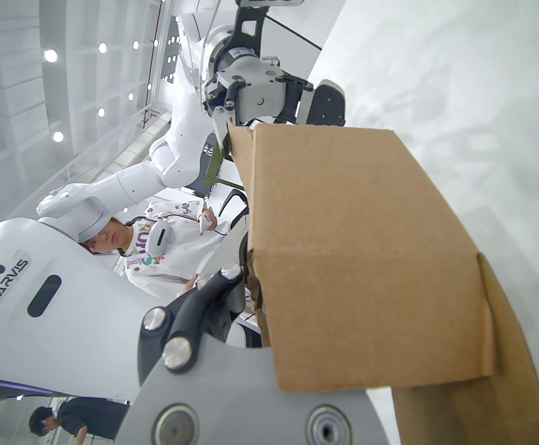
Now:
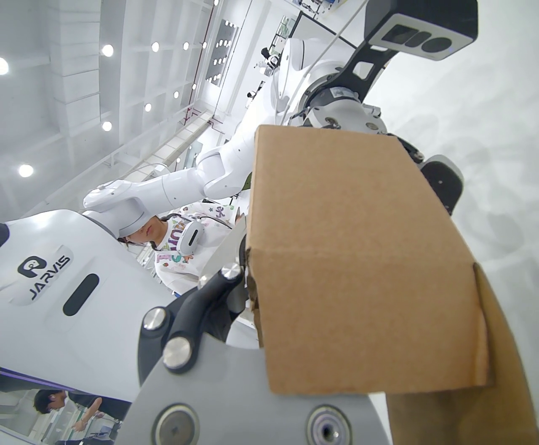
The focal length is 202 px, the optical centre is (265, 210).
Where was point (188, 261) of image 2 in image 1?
[160, 261]
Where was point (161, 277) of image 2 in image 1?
[135, 283]
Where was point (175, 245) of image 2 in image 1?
[143, 248]
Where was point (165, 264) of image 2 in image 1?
[136, 269]
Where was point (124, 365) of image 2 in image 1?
[100, 361]
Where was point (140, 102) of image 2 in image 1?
[92, 107]
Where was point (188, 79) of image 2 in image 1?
[142, 79]
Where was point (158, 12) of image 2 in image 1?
[102, 11]
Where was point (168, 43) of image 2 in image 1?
[116, 43]
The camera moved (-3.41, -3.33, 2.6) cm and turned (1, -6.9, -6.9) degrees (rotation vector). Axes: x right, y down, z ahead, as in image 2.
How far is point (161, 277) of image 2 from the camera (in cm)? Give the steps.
Match in image 1: (135, 283)
Lens distortion: small
Corrected for the turn = (135, 283) rotated by (-1, 6.9, 6.9) degrees = (159, 268)
Parallax in y = 268 - 277 = -9 px, too small to triangulate
Estimated depth: about 87.8 cm
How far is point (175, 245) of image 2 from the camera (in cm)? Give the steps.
Match in image 1: (143, 248)
Lens distortion: small
Corrected for the turn = (143, 248) rotated by (-1, 6.9, 6.9) degrees = (170, 237)
Parallax in y = 237 - 245 = -8 px, too small to triangulate
Estimated depth: about 89.5 cm
